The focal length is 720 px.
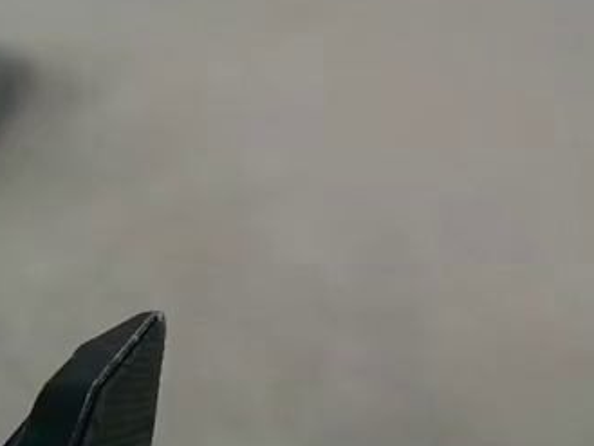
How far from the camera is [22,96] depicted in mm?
360

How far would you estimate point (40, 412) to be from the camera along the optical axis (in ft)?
0.250

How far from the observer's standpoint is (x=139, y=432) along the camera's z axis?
0.298 feet

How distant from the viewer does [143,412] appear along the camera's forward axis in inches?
3.69

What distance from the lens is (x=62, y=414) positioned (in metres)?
0.076

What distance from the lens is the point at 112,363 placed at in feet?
0.281

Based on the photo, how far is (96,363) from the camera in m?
0.085
